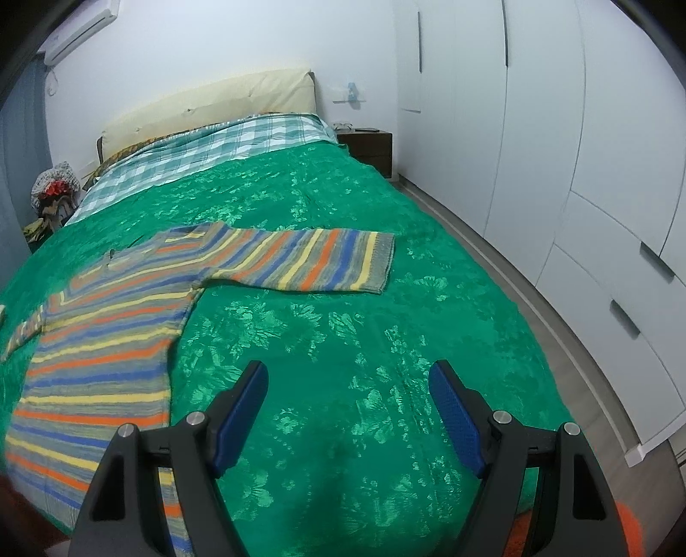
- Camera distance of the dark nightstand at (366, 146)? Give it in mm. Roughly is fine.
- 1539 millimetres
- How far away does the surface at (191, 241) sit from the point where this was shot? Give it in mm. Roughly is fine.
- 402 millimetres
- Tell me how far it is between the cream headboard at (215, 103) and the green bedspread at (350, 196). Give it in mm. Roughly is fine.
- 1555 millimetres
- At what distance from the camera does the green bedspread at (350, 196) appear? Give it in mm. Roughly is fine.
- 467 millimetres
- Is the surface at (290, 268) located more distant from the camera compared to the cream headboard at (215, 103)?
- no
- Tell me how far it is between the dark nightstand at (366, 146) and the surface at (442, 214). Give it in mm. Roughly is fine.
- 659 millimetres
